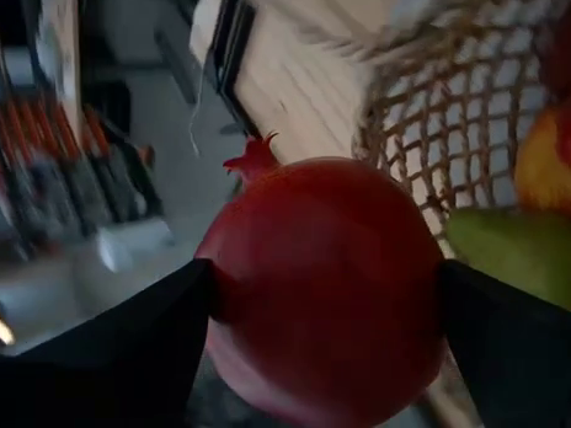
Which horizontal direction in the image must a gripper holding the dark red pomegranate seen at <321, 287> go to deliver it to the green pear seen at <526, 251>, left or right?
Right.

If motion from the dark red pomegranate seen at <321, 287>'s position to the green pear seen at <526, 251>'s position continued one more equal step, would it end up to the right or left of the green pear seen at <526, 251>?
Right.

If you ran a tape measure from the lens to each object, which of the dark red pomegranate seen at <321, 287> or the green pear seen at <526, 251> would give the smaller reading?
The dark red pomegranate.

